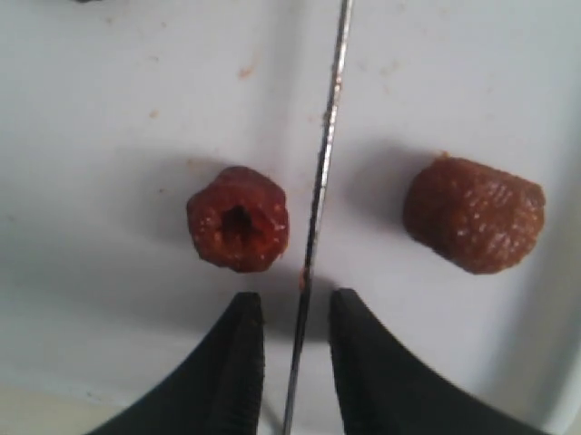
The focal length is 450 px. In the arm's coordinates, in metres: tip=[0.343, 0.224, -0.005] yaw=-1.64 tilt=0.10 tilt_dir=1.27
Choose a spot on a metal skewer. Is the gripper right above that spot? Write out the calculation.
Metal skewer: pixel (323, 163)
Where the gripper would land: (296, 309)
Error right in the picture ≈ 0.005 m
Error up in the picture ≈ 0.042 m
Picture right, in the arm's axes = (cos(yaw), sin(yaw)) = (cos(-1.64), sin(-1.64)) = (-0.069, -0.998)
Picture up, in the arm's axes = (-sin(yaw), cos(yaw)) = (0.998, -0.069)
Move = error right × picture right + error up × picture up = 0.005 × (-0.069, -0.998) + 0.042 × (0.998, -0.069) = (0.042, -0.008) m
Goal = tip + move = (0.343, 0.224) + (0.042, -0.008) = (0.385, 0.216) m
Length of the move = √(0.042² + (-0.008)²) = 0.043 m
Lined up (within 0.02 m)? 0.043 ≥ 0.02, so no
